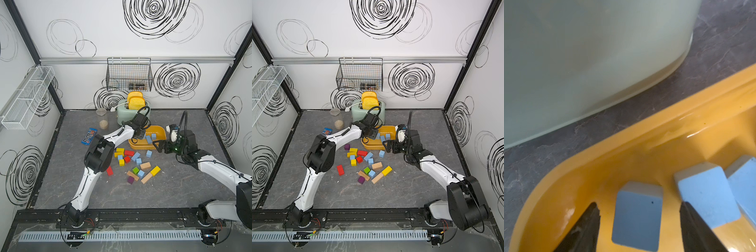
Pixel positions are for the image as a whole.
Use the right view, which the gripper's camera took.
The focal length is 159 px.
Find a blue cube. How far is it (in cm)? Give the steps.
Position in the image: (637, 219)
Edge pixels: (615, 213), (660, 218)
Span in the image = sqrt((660 - 615)**2 + (218 - 213)**2) = 45 px
True span ~ 2.9 cm
Depth = focal length * true span / span in the image = 159 * 2.9 / 45 = 10.2 cm
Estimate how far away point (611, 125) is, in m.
0.143
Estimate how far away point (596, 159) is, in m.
0.078
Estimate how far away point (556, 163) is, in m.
0.145
